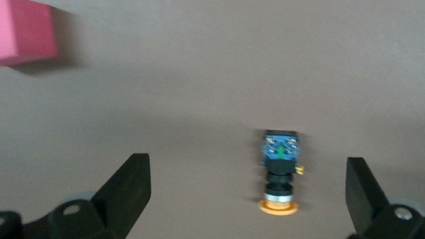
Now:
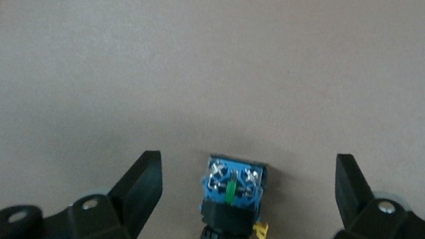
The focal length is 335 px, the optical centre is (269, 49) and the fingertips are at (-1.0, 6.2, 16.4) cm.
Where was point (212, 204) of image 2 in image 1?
[270, 159]
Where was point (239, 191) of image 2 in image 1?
[285, 151]
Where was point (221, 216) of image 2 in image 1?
[277, 165]
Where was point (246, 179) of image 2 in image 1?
[289, 144]
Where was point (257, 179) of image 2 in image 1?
[295, 143]
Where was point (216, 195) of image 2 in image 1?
[272, 155]
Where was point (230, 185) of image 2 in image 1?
[280, 149]
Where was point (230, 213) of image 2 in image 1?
[282, 163]
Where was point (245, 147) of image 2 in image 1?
[286, 124]
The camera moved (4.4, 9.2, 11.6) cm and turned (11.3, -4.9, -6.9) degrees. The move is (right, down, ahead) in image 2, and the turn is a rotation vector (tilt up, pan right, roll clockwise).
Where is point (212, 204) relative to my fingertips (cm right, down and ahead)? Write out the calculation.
Match in image 1: (270, 159)
Lens distortion: small
Corrected for the turn = (270, 159) rotated by (-11.3, 4.9, 6.9) degrees = (281, 240)
Disparity in x = 281 − 212 = 69 px
Pixels from centre = 281 − 269 = 12 px
Depth = (focal length × move right − pixels from centre × move ahead) ÷ disparity = (335 × 4.4 − 12 × 11.6) ÷ 69 = (1474 − 139.2) ÷ 69 = 1334.8 ÷ 69 = 19.3 cm
Right of the camera = (x − centre x) × depth ÷ focal length = (212 − 269) × 19.3 ÷ 335 = -3.3 cm
Down from the camera = (y − centre y) × depth ÷ focal length = (204 − 49) × 19.3 ÷ 335 = 8.9 cm
Offset = (right, down, depth) − fingertips = (-3.3, 8.9, 19.3) − (-1.0, 6.2, 16.4) = (-2.3, 2.7, 2.9) cm
Would the fingertips close on that exact spot? no
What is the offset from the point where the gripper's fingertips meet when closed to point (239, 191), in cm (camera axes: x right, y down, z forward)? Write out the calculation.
Match in image 1: (285, 151)
Lens distortion: small
Corrected for the turn = (285, 151) rotated by (-11.3, 4.9, 6.9) degrees = (299, 233)
Disparity in x = 299 − 239 = 60 px
Pixels from centre = 299 − 269 = 30 px
Depth = (focal length × move right − pixels from centre × move ahead) ÷ disparity = (335 × 4.4 − 30 × 11.6) ÷ 60 = (1474 − 348) ÷ 60 = 1126 ÷ 60 = 18.8 cm
Right of the camera = (x − centre x) × depth ÷ focal length = (239 − 269) × 18.8 ÷ 335 = -1.7 cm
Down from the camera = (y − centre y) × depth ÷ focal length = (191 − 49) × 18.8 ÷ 335 = 8.0 cm
Offset = (right, down, depth) − fingertips = (-1.7, 8.0, 18.8) − (-1.0, 6.2, 16.4) = (-0.7, 1.8, 2.4) cm
Would the fingertips close on that exact spot? no
